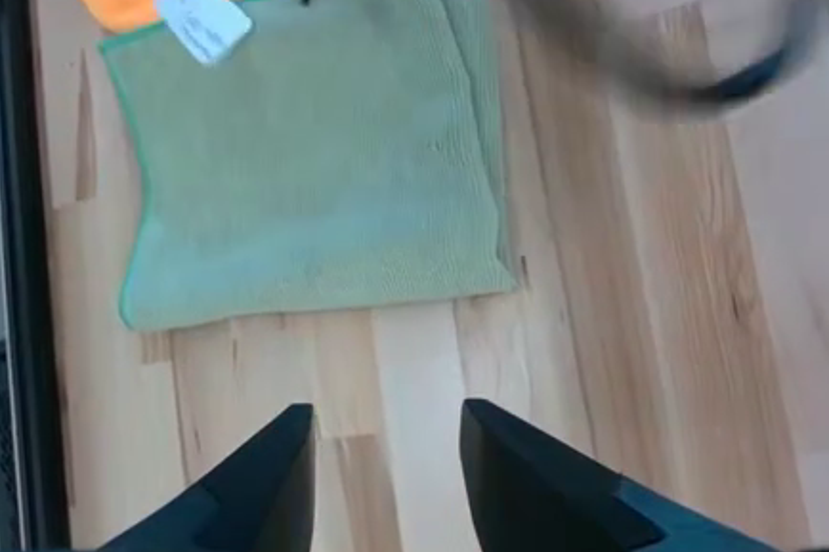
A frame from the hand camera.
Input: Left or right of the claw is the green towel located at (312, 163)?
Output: left
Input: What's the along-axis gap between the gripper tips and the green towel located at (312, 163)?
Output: about 26.3 centimeters
